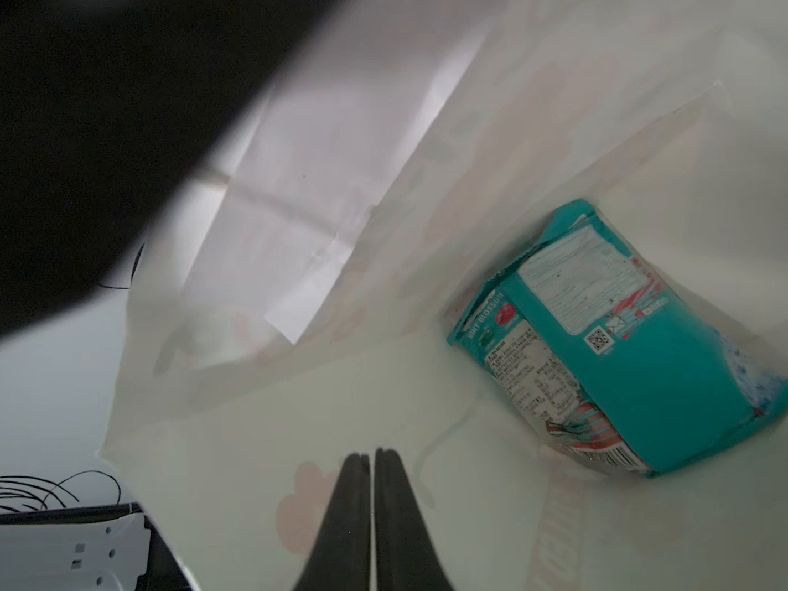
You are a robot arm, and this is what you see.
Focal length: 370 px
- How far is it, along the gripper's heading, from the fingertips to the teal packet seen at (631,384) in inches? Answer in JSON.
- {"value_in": 3.4}
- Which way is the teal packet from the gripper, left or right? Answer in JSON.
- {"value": "right"}
